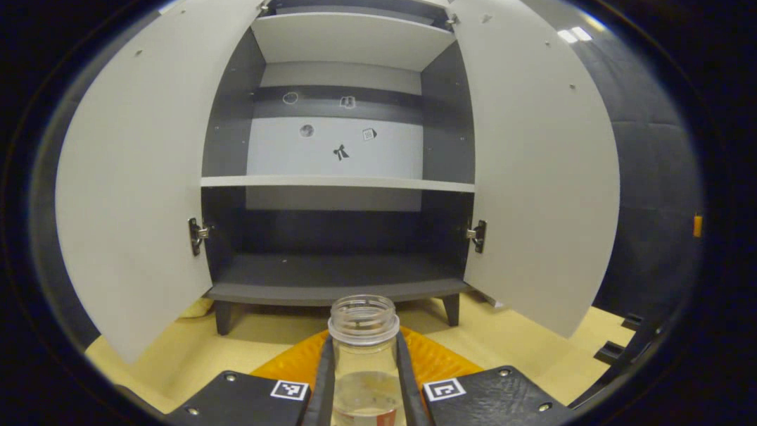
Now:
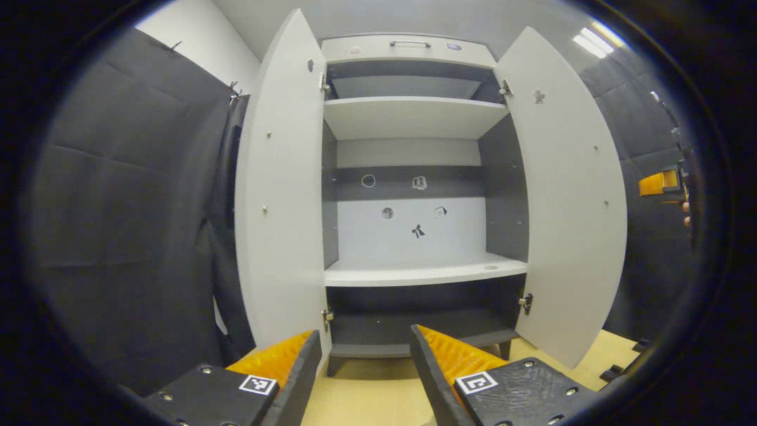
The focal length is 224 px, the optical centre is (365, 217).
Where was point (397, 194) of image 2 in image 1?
[321, 113]
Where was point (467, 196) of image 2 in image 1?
[403, 121]
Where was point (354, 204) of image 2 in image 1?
[271, 121]
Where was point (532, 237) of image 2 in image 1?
[478, 151]
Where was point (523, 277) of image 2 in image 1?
[470, 199]
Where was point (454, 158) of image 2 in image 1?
[391, 85]
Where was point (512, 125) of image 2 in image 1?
[458, 50]
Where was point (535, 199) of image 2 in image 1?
[481, 107]
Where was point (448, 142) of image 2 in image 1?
[387, 71]
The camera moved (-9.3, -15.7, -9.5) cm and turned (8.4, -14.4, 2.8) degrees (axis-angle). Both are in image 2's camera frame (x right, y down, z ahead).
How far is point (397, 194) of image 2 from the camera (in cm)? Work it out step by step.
In image 1: (321, 113)
Lens distortion: too large to triangulate
Depth by eye ~ 72.9 cm
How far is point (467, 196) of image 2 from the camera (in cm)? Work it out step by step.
In image 1: (403, 121)
Lens distortion: too large to triangulate
Depth by eye ~ 71.4 cm
